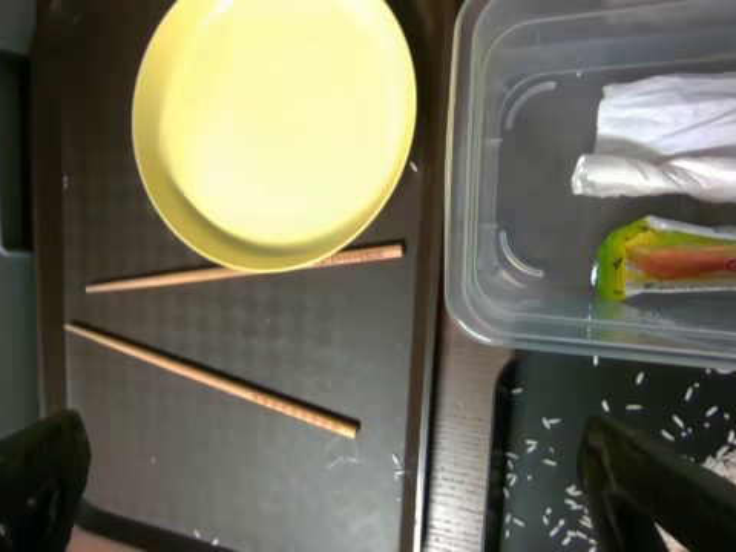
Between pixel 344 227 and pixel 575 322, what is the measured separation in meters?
0.135

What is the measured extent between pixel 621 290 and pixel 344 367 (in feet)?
0.520

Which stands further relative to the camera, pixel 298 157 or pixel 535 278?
pixel 298 157

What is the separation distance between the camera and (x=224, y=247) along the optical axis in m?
0.316

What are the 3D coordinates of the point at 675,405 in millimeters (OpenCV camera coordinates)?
(155, 66, 265)

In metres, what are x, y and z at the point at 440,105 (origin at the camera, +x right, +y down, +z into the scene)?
(0.040, -0.095, 0.280)

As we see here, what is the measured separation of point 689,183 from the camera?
0.788 feet

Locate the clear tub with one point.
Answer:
[485,230]

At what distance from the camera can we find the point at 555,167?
268 millimetres

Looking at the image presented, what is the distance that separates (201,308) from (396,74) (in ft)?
0.645

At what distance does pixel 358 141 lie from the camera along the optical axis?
291mm

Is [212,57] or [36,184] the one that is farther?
[36,184]

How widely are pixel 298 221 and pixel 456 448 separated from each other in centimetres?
16.5

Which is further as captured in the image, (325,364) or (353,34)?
(325,364)

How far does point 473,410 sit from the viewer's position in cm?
29.2

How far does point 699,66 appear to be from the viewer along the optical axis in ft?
0.810

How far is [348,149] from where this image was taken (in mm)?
294

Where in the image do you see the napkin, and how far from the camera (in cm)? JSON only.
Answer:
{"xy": [715, 140], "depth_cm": 23.7}

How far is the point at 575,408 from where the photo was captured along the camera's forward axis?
278 mm
